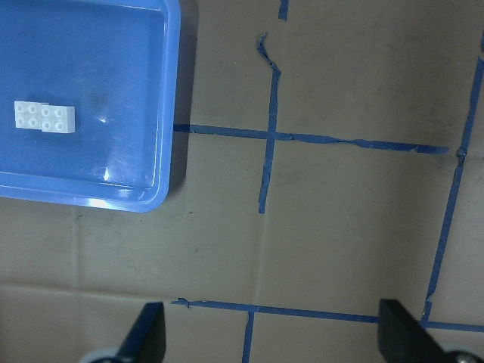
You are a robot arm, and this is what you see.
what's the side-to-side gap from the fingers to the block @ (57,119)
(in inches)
Left: 9.2 inches.

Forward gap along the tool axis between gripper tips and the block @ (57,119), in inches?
10.5 inches.

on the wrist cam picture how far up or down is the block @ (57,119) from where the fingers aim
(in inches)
Up: 4.3 inches.

